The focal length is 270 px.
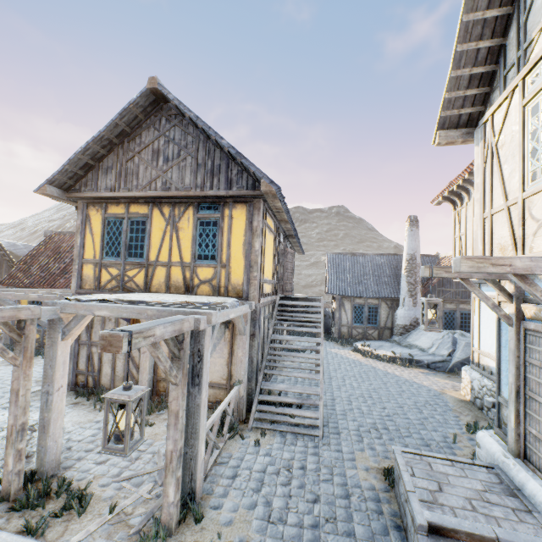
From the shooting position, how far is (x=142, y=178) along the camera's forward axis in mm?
7965

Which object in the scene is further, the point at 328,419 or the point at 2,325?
the point at 328,419

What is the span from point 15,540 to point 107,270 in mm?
6136

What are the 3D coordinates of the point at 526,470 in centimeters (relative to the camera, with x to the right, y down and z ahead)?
(371, 290, 394)

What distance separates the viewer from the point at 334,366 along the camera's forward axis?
1212cm

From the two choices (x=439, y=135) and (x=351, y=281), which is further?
(x=351, y=281)

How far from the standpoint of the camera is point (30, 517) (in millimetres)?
3639

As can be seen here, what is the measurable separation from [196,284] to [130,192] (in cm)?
334

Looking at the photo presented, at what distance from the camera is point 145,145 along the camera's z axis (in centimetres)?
797

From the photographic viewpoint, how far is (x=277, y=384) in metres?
7.53

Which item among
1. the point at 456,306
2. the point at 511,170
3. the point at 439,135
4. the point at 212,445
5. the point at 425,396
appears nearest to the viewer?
the point at 511,170

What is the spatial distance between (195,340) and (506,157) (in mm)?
6050

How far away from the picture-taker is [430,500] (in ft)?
11.9

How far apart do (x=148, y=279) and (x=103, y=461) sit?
4468mm

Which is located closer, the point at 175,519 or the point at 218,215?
the point at 175,519

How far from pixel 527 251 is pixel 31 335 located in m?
7.79

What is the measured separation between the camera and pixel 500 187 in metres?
4.76

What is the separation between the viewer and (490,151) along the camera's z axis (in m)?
5.04

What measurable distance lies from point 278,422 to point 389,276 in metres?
14.1

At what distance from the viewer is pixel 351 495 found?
182 inches

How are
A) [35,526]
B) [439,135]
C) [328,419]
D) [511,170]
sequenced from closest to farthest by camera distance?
[35,526] → [511,170] → [439,135] → [328,419]

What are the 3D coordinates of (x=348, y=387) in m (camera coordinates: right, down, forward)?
(2.75, 4.14, 9.62)

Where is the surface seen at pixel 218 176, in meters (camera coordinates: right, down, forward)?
(-1.48, -2.64, 7.57)
